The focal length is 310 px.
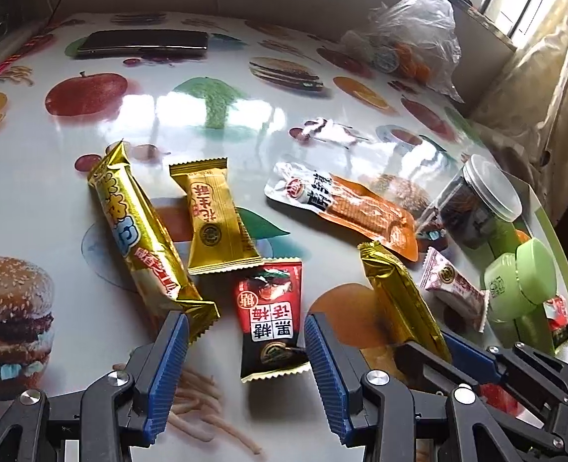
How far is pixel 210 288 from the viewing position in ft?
0.510

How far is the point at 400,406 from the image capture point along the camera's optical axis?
66 millimetres

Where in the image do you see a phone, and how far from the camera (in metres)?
(147, 43), 0.287 metres

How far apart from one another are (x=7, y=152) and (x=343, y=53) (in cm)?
50.1

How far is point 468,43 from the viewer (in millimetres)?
548

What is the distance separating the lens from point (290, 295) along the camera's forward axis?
0.150 m

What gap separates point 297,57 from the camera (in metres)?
0.380

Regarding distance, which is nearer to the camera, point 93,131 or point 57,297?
point 57,297

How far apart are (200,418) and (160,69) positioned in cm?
31.0

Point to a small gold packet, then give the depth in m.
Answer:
(214,222), 0.157 m

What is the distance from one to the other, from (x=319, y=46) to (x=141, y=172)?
40.3cm

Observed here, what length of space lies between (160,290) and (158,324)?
17 millimetres

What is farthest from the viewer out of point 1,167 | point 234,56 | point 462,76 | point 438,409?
point 462,76

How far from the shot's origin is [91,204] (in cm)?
15.9

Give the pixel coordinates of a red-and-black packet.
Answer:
(271, 311)

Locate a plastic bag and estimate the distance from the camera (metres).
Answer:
(410, 38), 0.411 metres

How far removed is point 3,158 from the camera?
15.3 cm

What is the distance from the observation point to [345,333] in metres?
0.164

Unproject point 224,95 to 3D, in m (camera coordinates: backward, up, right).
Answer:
(-0.265, 0.129, -0.053)

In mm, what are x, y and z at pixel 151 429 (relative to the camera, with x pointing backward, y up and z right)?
(-60, -51, -32)

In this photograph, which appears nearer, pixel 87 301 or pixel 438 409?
pixel 438 409
